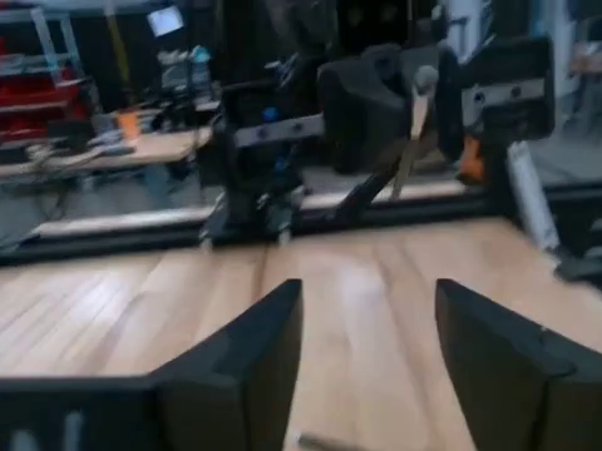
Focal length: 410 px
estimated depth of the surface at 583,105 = 354 cm
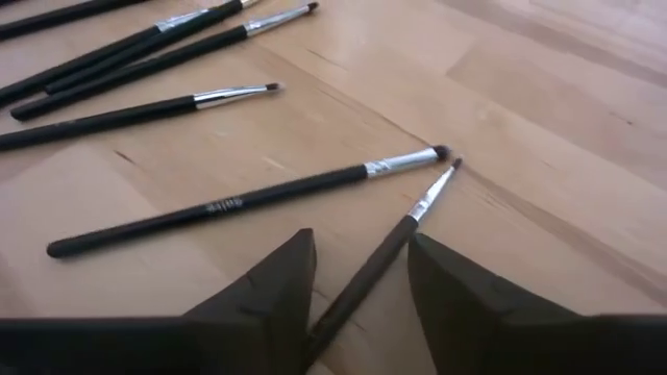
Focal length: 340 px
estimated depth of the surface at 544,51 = 17 cm
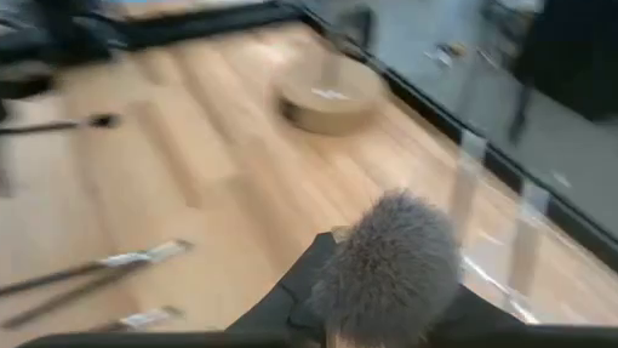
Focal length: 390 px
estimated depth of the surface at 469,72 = 241 cm
